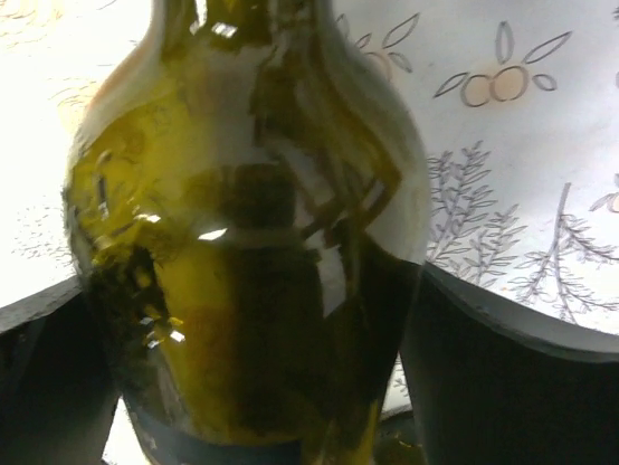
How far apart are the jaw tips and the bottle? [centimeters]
8.0cm
